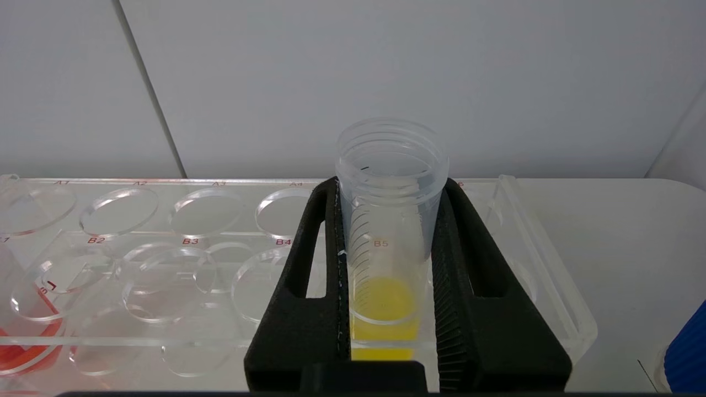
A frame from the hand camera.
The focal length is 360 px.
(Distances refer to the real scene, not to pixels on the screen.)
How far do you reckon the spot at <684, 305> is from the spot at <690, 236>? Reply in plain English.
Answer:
The Euclidean distance from the spot at <684, 305> to the spot at <690, 236> measures 6.7 cm.
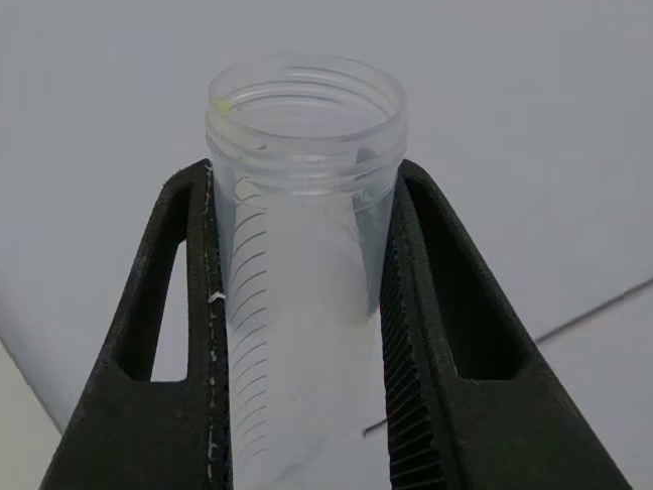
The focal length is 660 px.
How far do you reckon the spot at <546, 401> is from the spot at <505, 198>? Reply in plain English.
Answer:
The Euclidean distance from the spot at <546, 401> to the spot at <505, 198> measures 22.9 cm.
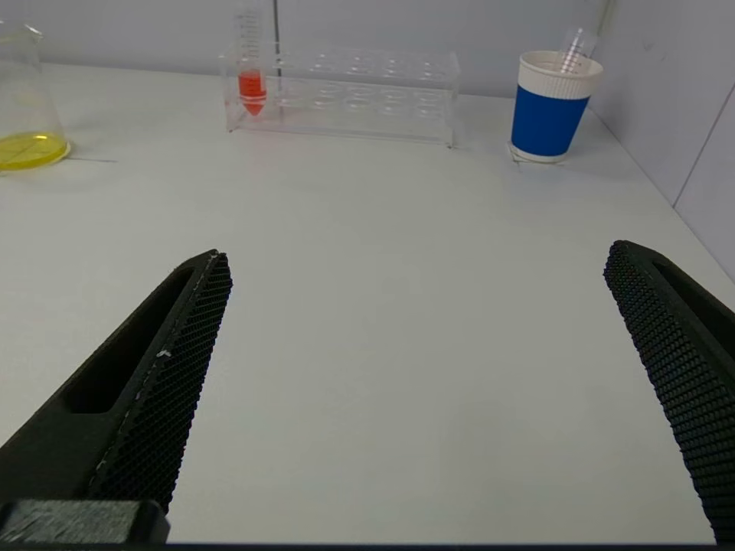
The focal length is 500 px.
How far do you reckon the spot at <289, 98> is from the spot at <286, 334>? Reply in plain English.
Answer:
The Euclidean distance from the spot at <289, 98> to the spot at <286, 334> measures 38.6 cm.
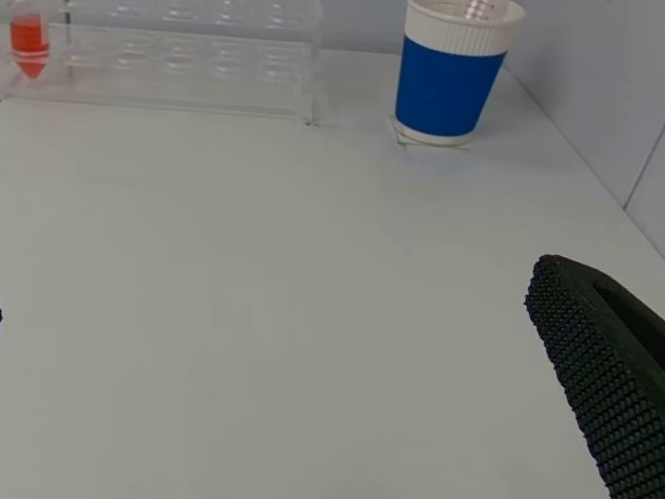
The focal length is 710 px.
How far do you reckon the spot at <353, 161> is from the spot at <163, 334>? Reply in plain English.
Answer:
The Euclidean distance from the spot at <353, 161> to the spot at <163, 334> measures 22.1 cm.
